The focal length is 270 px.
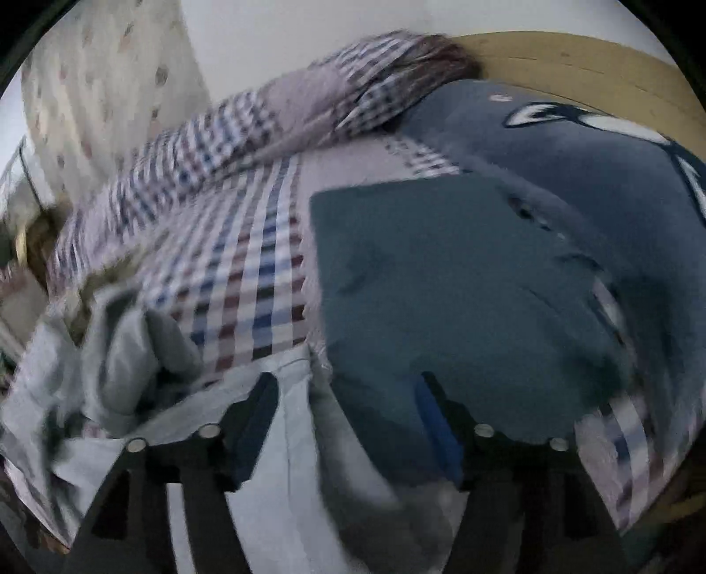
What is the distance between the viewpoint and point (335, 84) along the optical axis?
22.78 inches

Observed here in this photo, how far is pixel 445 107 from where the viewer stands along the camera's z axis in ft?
1.807

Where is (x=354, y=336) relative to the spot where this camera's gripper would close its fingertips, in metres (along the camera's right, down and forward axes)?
(0.004, -0.012, 0.094)

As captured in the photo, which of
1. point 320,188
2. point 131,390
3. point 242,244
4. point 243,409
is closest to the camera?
point 243,409

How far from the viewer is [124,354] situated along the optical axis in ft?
0.582

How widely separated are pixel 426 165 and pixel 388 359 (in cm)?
50.6

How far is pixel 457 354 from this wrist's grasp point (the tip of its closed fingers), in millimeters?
97

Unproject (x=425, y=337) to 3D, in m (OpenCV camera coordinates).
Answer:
(0.059, 0.024, 0.203)

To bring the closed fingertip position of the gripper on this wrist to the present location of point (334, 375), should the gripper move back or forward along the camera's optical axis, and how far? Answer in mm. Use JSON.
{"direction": "forward", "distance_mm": 79}

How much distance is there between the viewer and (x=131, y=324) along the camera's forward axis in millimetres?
187

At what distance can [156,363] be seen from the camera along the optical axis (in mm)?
209

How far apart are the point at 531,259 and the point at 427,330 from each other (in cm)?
12.9

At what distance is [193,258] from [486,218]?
479mm

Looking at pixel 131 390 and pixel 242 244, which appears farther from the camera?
pixel 242 244

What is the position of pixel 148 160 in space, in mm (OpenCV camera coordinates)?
(-667, -485, 626)

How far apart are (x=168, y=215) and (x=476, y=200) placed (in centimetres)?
82.1

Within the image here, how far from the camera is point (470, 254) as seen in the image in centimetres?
24.1

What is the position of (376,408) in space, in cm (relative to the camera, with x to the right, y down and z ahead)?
(2.0, 7.2, 18.3)

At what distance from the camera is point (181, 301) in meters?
0.372

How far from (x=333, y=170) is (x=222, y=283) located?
0.384m

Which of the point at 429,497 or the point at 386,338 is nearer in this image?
the point at 429,497

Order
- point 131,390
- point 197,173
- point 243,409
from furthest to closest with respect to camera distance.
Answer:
1. point 197,173
2. point 131,390
3. point 243,409

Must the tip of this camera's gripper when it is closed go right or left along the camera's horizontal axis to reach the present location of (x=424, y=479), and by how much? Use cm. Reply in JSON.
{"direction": "right", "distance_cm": 5.0}

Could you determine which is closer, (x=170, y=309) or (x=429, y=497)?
(x=429, y=497)

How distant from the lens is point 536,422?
14.0cm

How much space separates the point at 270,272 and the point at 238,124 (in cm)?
56.3

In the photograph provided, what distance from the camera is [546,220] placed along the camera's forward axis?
0.267 meters
